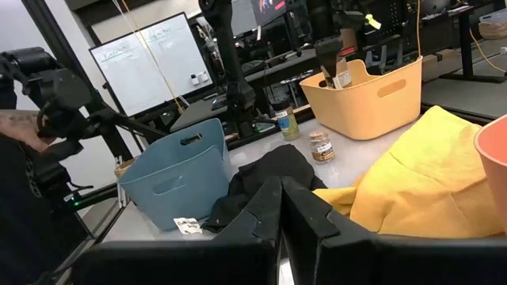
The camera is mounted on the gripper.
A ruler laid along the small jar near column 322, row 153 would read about 0.065 m.
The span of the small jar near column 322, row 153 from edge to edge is 0.038 m.
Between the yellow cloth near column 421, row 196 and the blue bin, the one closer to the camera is the yellow cloth.
